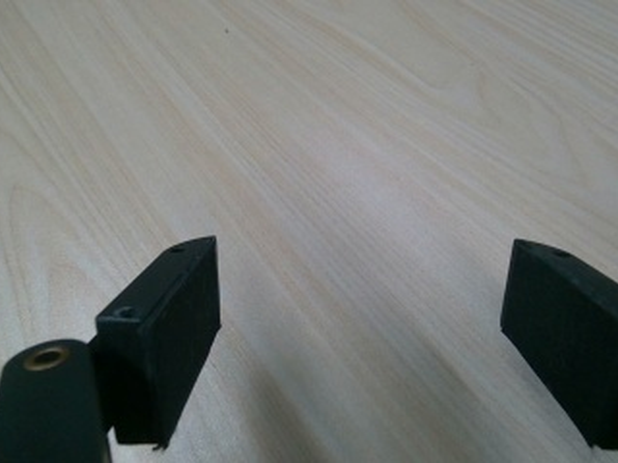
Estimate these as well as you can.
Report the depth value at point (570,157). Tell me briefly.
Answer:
Maybe 0.155 m.
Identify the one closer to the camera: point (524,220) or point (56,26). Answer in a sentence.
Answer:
Point (524,220) is closer.
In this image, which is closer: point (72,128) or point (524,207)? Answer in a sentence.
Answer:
Pretty sure it's point (524,207).
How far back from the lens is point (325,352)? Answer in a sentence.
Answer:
Its depth is about 0.121 m.
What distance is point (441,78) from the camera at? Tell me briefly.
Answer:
0.182 m from the camera.
